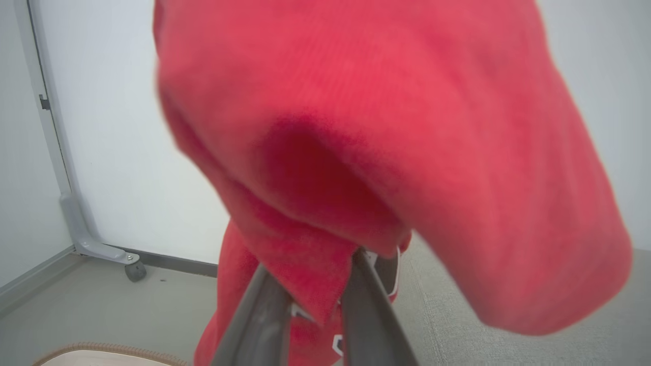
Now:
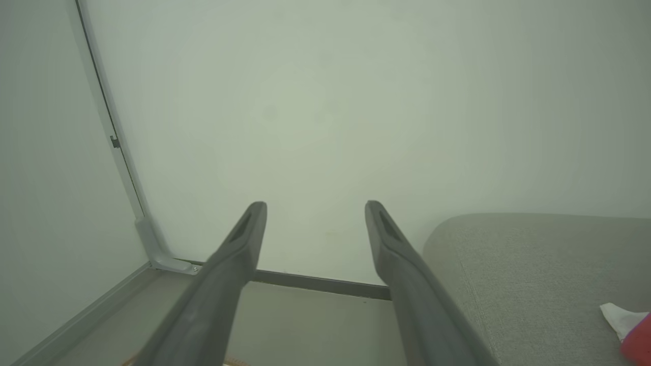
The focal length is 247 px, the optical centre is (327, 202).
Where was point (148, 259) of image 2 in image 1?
[72, 242]
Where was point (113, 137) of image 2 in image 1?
[42, 96]
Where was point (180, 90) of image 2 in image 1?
[133, 55]
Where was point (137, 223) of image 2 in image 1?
[62, 200]
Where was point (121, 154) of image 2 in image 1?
[50, 117]
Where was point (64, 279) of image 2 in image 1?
out of view
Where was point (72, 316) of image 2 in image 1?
out of view
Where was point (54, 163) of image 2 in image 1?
out of view
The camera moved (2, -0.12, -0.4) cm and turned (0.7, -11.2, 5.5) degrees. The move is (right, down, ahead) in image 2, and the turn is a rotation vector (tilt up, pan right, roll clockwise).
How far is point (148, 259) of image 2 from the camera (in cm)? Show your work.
Match in image 1: (72, 242)
Lens distortion: too large to triangulate
Estimated depth ≈ 82.9 cm
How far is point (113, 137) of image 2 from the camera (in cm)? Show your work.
Match in image 1: (42, 96)
Lens distortion: too large to triangulate
Estimated depth ≈ 69.7 cm
